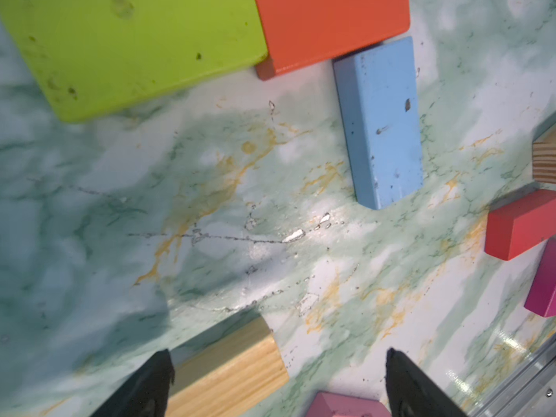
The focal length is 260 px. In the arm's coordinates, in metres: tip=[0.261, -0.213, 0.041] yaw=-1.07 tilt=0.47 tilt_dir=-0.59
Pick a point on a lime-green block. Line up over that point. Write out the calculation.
Lime-green block: pixel (128, 48)
Going straight down, the gripper lands at: (252, 329)
Offset right in the picture ≈ -0.036 m
Offset up in the picture ≈ 0.095 m
Picture right, in the arm's axes = (cos(yaw), sin(yaw)) = (cos(-1.07), sin(-1.07)) = (0.480, -0.877)
Picture up, in the arm's axes = (-sin(yaw), cos(yaw)) = (0.877, 0.480)
Move = offset right × picture right + offset up × picture up = -0.036 × (0.480, -0.877) + 0.095 × (0.877, 0.480) = (0.066, 0.077) m
Target = tip + move = (0.261, -0.213) + (0.066, 0.077) = (0.327, -0.136) m
Length of the move = √(0.066² + 0.077²) = 0.101 m
Lined up to begin with (within 0.02 m)? 0.101 ≥ 0.02, so no
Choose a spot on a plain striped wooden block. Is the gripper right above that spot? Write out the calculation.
Plain striped wooden block: pixel (222, 387)
Going straight down, the gripper lands at: (252, 329)
Offset right in the picture ≈ -0.015 m
Offset up in the picture ≈ -0.019 m
Picture right, in the arm's axes = (cos(yaw), sin(yaw)) = (cos(-1.07), sin(-1.07)) = (0.480, -0.877)
Picture up, in the arm's axes = (-sin(yaw), cos(yaw)) = (0.877, 0.480)
Move = offset right × picture right + offset up × picture up = -0.015 × (0.480, -0.877) + (-0.019) × (0.877, 0.480) = (-0.024, 0.004) m
Target = tip + move = (0.261, -0.213) + (-0.024, 0.004) = (0.237, -0.209) m
Length of the move = √((-0.024)² + 0.004²) = 0.024 m
Lined up (within 0.02 m)? 0.024 ≥ 0.02, so no
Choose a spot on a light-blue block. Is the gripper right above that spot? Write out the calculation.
Light-blue block: pixel (382, 125)
Going straight down, the gripper lands at: (252, 329)
Offset right in the picture ≈ 0.054 m
Offset up in the picture ≈ 0.079 m
Picture right, in the arm's axes = (cos(yaw), sin(yaw)) = (cos(-1.07), sin(-1.07)) = (0.480, -0.877)
Picture up, in the arm's axes = (-sin(yaw), cos(yaw)) = (0.877, 0.480)
Move = offset right × picture right + offset up × picture up = 0.054 × (0.480, -0.877) + 0.079 × (0.877, 0.480) = (0.095, -0.009) m
Target = tip + move = (0.261, -0.213) + (0.095, -0.009) = (0.356, -0.222) m
Length of the move = √(0.095² + (-0.009)²) = 0.095 m
Lined up (within 0.02 m)? 0.095 ≥ 0.02, so no
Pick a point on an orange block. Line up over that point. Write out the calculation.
Orange block: pixel (329, 27)
Going straight down, the gripper lands at: (252, 329)
Offset right in the picture ≈ 0.025 m
Offset up in the picture ≈ 0.107 m
Picture right, in the arm's axes = (cos(yaw), sin(yaw)) = (cos(-1.07), sin(-1.07)) = (0.480, -0.877)
Picture up, in the arm's axes = (-sin(yaw), cos(yaw)) = (0.877, 0.480)
Move = offset right × picture right + offset up × picture up = 0.025 × (0.480, -0.877) + 0.107 × (0.877, 0.480) = (0.106, 0.029) m
Target = tip + move = (0.261, -0.213) + (0.106, 0.029) = (0.367, -0.184) m
Length of the move = √(0.106² + 0.029²) = 0.110 m
Lined up to begin with (within 0.02 m)? 0.110 ≥ 0.02, so no
